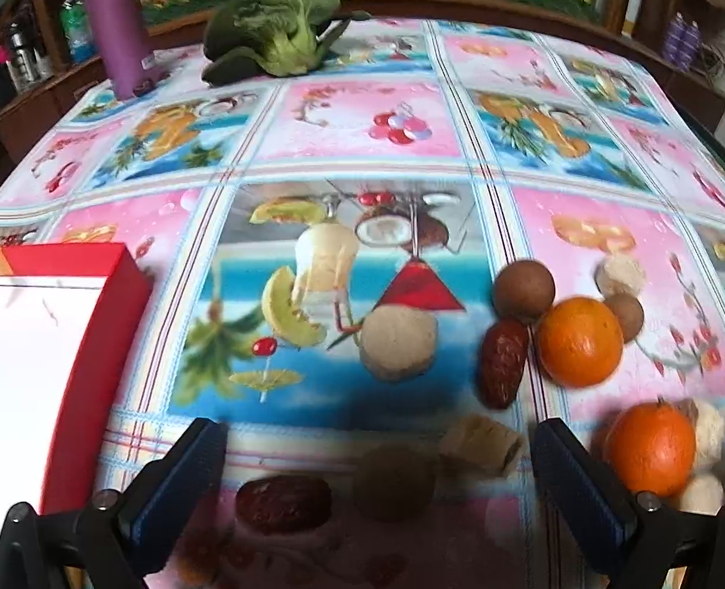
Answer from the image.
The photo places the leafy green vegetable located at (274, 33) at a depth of 23.8 cm.
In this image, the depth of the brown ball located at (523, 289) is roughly 11.6 cm.
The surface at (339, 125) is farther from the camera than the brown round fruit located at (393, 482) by 13.4 cm.
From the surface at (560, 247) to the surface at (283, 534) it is 15.9 cm.
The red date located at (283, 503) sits 8.2 cm from the camera.
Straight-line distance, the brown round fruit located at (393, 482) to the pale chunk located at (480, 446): 2.4 cm.
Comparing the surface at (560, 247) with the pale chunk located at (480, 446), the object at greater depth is the surface at (560, 247).
